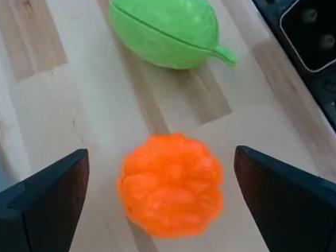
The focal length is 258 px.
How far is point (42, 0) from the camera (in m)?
0.191
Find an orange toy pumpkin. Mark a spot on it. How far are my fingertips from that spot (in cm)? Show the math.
Where the fingertips would meet: at (160, 159), depth ≈ 11.0 cm
Orange toy pumpkin: at (170, 183), depth ≈ 11.7 cm
Ahead = object depth - fingertip depth = 11.7 - 11.0 = 0.7 cm
Right of the fingertips ≈ 0.5 cm
Down from the fingertips ≈ 1.2 cm
Straight-line distance = sqrt(ahead^2 + right^2 + down^2) = sqrt(0.7^2 + 0.5^2 + 1.2^2) = 1.5 cm
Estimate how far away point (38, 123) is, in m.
0.164
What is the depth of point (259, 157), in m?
0.092
